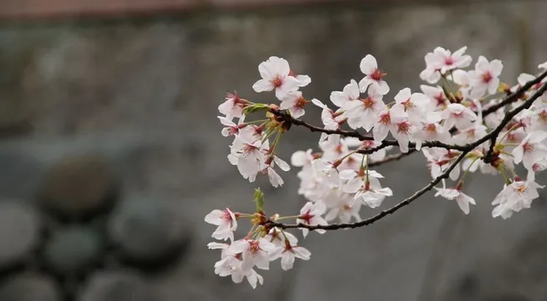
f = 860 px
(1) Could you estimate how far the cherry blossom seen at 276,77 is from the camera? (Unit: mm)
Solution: It's about 653 millimeters away.
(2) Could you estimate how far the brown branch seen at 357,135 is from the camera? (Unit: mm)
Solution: It's about 660 millimeters away.
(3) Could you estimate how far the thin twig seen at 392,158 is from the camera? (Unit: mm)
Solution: It's about 770 millimeters away.
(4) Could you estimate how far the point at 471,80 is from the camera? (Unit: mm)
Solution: It's about 736 millimeters away.
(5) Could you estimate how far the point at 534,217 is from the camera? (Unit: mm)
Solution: It's about 1072 millimeters away.
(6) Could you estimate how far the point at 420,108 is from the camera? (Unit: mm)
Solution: It's about 643 millimeters away.
